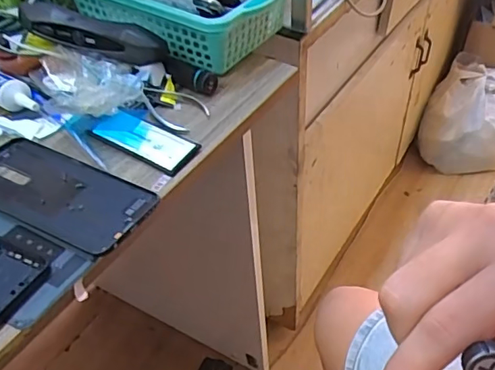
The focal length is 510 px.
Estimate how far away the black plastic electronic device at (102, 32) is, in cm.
50.1
